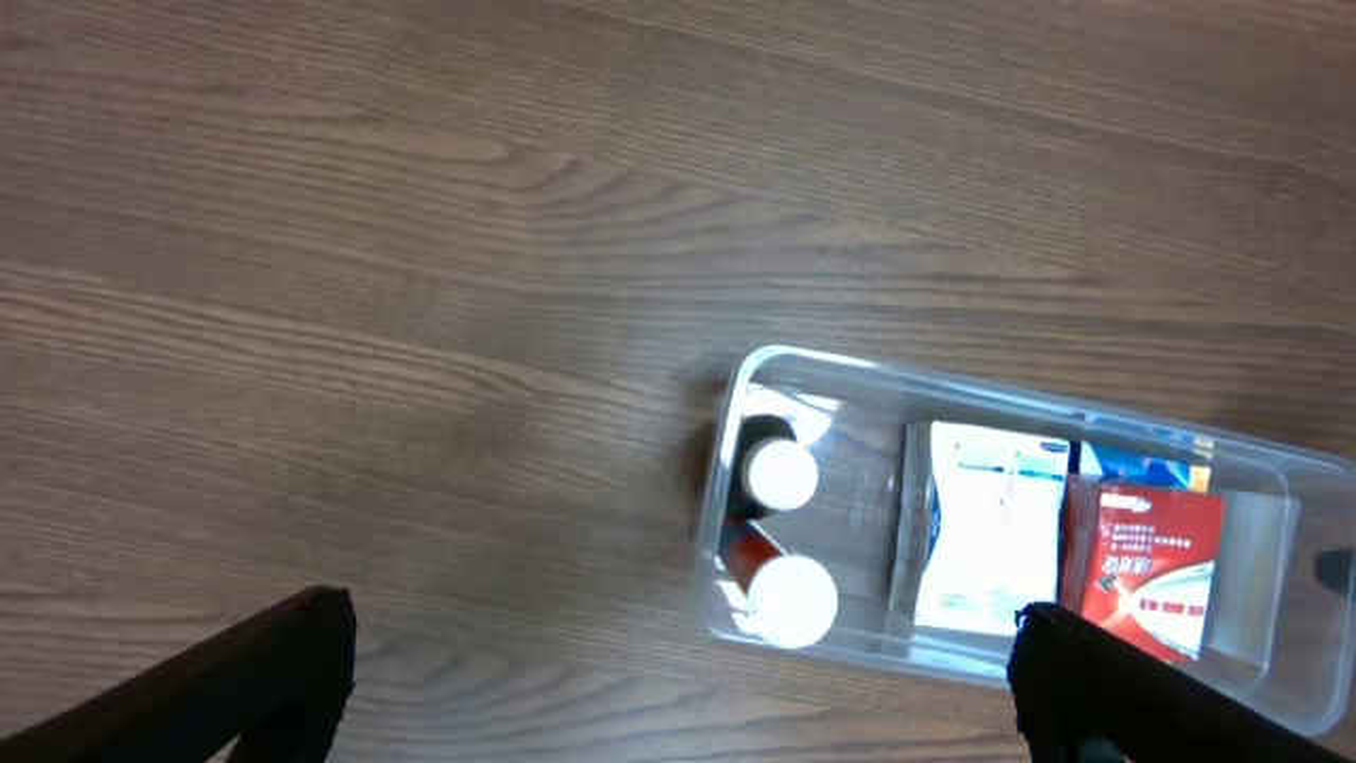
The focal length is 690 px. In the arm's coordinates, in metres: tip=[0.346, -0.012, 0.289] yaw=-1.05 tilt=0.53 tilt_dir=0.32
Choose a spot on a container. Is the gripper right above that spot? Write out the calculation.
Container: pixel (850, 401)
Going straight down, the gripper lands at: (615, 476)
Error right in the image ≈ 0.137 m
Error up in the image ≈ 0.045 m
Image right, in the arm's axes = (cos(yaw), sin(yaw)) = (cos(-1.05), sin(-1.05)) = (0.498, -0.867)
Image up, in the arm's axes = (-sin(yaw), cos(yaw)) = (0.867, 0.498)
Move = error right × image right + error up × image up = 0.137 × (0.498, -0.867) + 0.045 × (0.867, 0.498) = (0.107, -0.096) m
New position = tip + move = (0.346, -0.012) + (0.107, -0.096) = (0.453, -0.108) m
Length of the move = √(0.107² + (-0.096)²) = 0.144 m
Lined up (within 0.02 m)? 0.144 ≥ 0.02, so no
